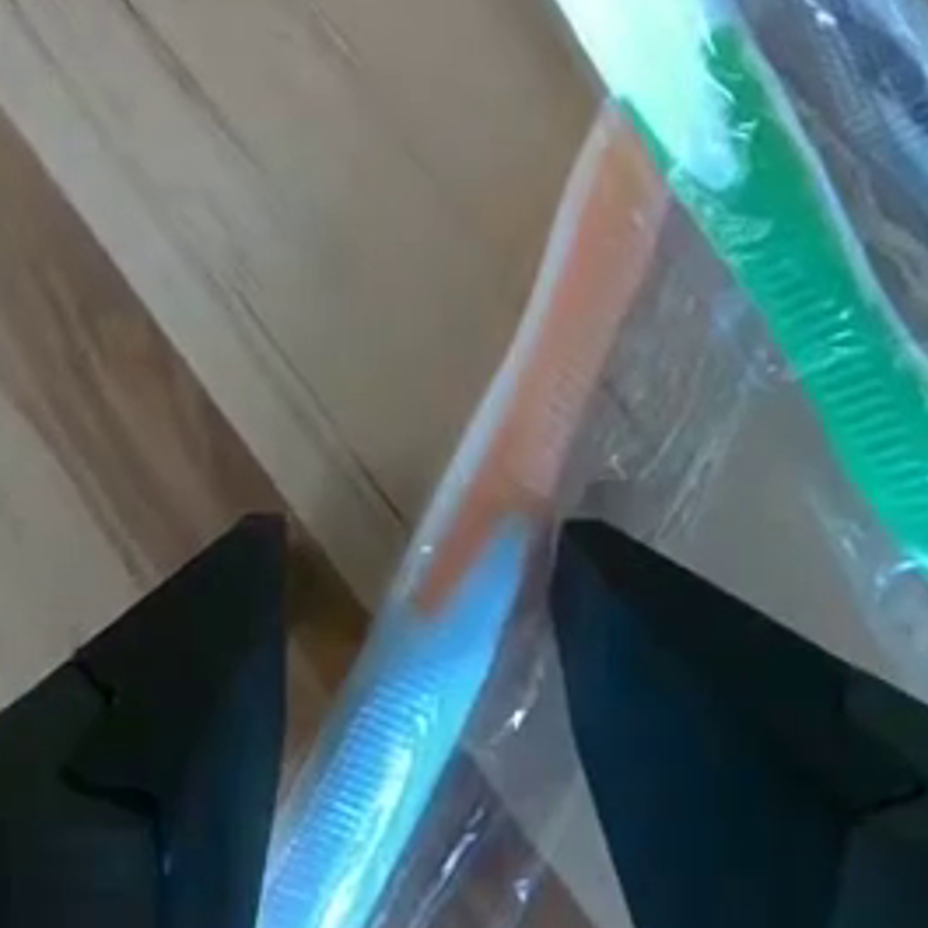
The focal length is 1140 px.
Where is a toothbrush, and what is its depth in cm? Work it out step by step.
Pixel: (383, 751)
Edge pixels: (411, 557), (516, 604)
Size in the image = √((516 - 411)² + (604 - 557)²) = 115 px
Real size ≈ 1.1 cm
Distance from the camera = focal length × real size / size in the image = 1140 × 1.1 / 115 = 10.9 cm
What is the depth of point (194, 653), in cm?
7.7
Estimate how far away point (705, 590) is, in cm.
8.8
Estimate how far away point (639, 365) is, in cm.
11.1
